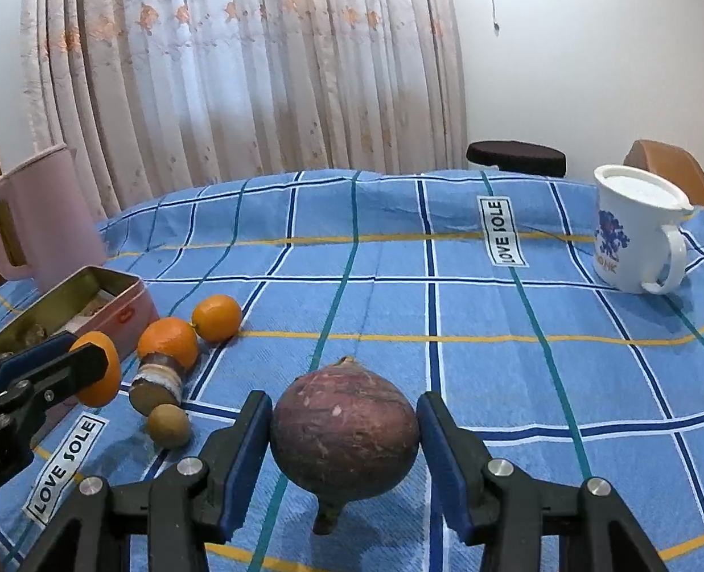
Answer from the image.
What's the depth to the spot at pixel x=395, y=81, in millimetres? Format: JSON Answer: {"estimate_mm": 1697}
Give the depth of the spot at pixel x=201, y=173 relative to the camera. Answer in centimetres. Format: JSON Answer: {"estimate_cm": 113.6}
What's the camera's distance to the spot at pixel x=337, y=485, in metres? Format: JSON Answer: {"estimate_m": 0.089}
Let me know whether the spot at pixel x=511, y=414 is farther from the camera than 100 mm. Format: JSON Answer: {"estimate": true}
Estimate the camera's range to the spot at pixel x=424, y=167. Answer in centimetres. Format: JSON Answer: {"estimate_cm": 203.4}
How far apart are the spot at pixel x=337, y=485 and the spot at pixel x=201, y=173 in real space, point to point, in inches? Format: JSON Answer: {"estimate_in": 49.9}
